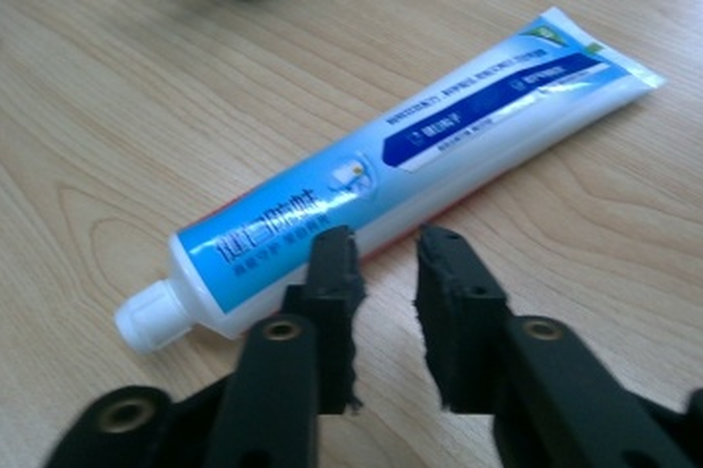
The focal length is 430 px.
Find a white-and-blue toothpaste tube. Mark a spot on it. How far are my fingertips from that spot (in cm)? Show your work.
Where the fingertips would meet: at (382, 261), depth ≈ 11.2 cm
White-and-blue toothpaste tube: at (551, 79), depth ≈ 15.8 cm
Forward = object depth - fingertip depth = 15.8 - 11.2 = 4.6 cm
Right of the fingertips ≈ 6.7 cm
Down from the fingertips ≈ -6.5 cm
Distance = sqrt(forward^2 + right^2 + down^2) = sqrt(4.6^2 + 6.7^2 + (-6.5)^2) = 10.4 cm
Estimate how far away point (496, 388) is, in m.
0.075
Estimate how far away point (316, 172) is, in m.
0.132
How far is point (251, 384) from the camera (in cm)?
5.8
